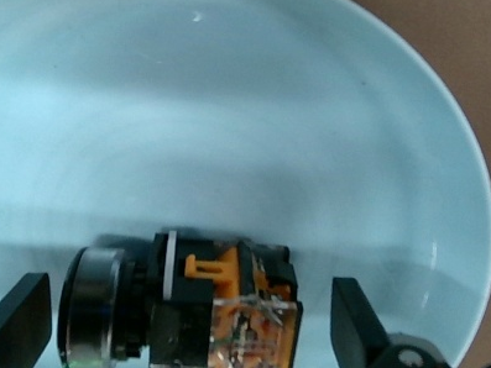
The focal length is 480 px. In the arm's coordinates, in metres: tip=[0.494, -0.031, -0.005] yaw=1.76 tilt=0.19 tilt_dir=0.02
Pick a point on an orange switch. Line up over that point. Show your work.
Orange switch: pixel (181, 315)
Going straight down, the gripper lands at: (195, 288)
Offset right in the image ≈ -0.001 m
Offset up in the image ≈ 0.015 m (as if seen from straight overhead; perspective puts the point's pixel below the landing spot)
Image right, in the arm's axes = (cos(yaw), sin(yaw)) = (cos(1.76), sin(1.76)) = (-0.188, 0.982)
Image up, in the arm's axes = (-sin(yaw), cos(yaw)) = (-0.982, -0.188)
Move = offset right · image right + offset up · image up = -0.001 · (-0.188, 0.982) + 0.015 · (-0.982, -0.188) = (-0.015, -0.004) m
Goal = tip + move = (0.494, -0.031) + (-0.015, -0.004) = (0.479, -0.035) m
Length of the move = √((-0.015)² + (-0.004)²) = 0.016 m
Lined up to begin with (within 0.02 m)? 0.016 < 0.02, so yes
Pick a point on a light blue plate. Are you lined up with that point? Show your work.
Light blue plate: pixel (173, 100)
Going straight down, the gripper lands at: (195, 288)
Offset right in the image ≈ -0.004 m
Offset up in the image ≈ 0.067 m
Image right, in the arm's axes = (cos(yaw), sin(yaw)) = (cos(1.76), sin(1.76)) = (-0.188, 0.982)
Image up, in the arm's axes = (-sin(yaw), cos(yaw)) = (-0.982, -0.188)
Move = offset right · image right + offset up · image up = -0.004 · (-0.188, 0.982) + 0.067 · (-0.982, -0.188) = (-0.065, -0.017) m
Goal = tip + move = (0.494, -0.031) + (-0.065, -0.017) = (0.429, -0.048) m
Length of the move = √((-0.065)² + (-0.017)²) = 0.067 m
Lined up (within 0.02 m)? 0.067 ≥ 0.02, so no
